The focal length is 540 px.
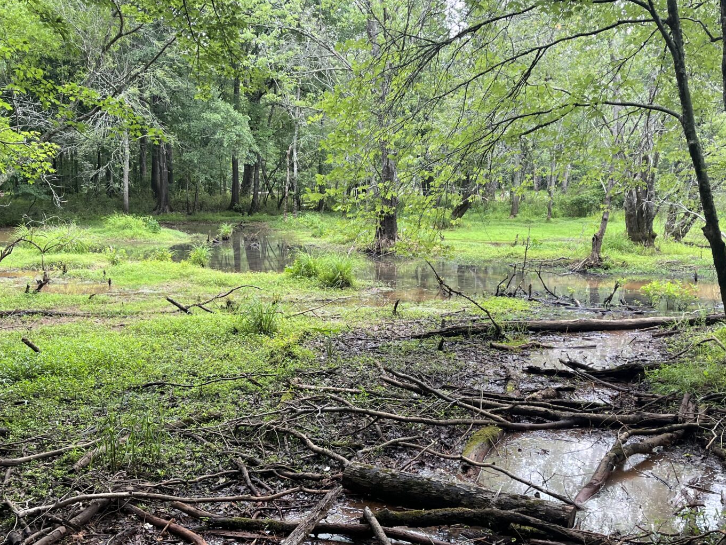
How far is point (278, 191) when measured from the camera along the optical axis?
46.5 meters

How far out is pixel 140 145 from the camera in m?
38.0

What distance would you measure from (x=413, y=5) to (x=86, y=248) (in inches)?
709

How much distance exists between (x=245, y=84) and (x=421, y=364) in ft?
15.5

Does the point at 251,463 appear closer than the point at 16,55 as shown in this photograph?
Yes

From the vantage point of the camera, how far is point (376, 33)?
801 inches

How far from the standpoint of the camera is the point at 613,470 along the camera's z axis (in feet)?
16.8

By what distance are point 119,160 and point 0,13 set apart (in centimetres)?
3007

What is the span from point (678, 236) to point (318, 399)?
25.1 meters

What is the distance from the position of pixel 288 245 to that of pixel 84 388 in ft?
68.0

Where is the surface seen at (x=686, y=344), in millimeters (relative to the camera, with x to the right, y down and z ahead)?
(5217, 1176, 8732)

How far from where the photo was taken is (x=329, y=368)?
7871mm

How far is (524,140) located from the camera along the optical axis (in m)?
8.81

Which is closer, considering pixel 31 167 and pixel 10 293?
pixel 31 167

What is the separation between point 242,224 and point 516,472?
33.7 metres

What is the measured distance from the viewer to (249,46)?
3320 centimetres

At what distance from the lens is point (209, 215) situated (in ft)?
130

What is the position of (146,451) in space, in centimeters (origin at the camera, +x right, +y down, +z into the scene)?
(-196, 163, 484)

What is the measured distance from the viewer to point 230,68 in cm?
700

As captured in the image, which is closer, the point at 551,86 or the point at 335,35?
the point at 551,86

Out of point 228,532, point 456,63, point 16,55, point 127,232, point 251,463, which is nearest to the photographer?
point 228,532

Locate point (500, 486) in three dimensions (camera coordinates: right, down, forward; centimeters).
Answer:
(127, 198, 494)

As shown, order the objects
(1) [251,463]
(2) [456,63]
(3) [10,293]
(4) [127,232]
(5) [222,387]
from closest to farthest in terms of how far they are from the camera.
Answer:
1. (1) [251,463]
2. (5) [222,387]
3. (2) [456,63]
4. (3) [10,293]
5. (4) [127,232]
